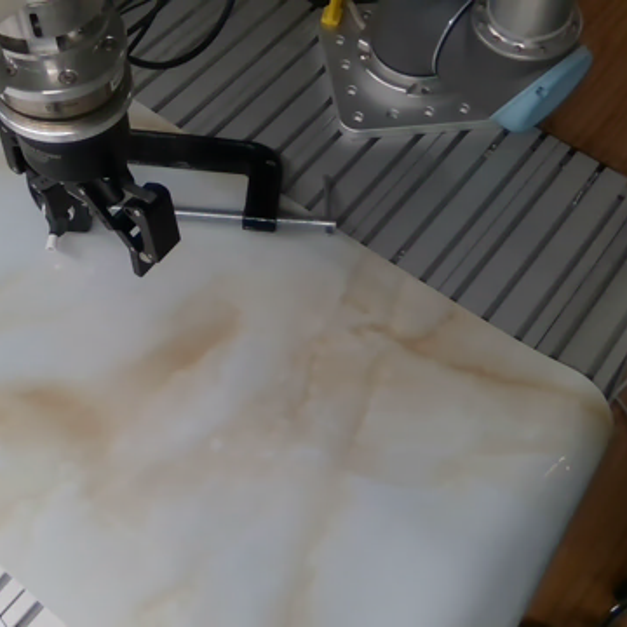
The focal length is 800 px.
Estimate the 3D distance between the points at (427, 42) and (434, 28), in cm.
1.8
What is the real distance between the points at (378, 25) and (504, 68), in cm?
19.2
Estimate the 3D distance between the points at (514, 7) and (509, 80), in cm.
8.9
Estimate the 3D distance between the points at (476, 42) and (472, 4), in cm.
5.8
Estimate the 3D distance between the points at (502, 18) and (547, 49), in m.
0.06
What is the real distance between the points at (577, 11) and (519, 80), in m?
0.09
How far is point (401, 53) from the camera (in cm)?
97.1
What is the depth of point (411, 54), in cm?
96.3
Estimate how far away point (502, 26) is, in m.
0.82
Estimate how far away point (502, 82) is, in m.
0.87
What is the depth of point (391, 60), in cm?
99.0
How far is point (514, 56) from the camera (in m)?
0.83
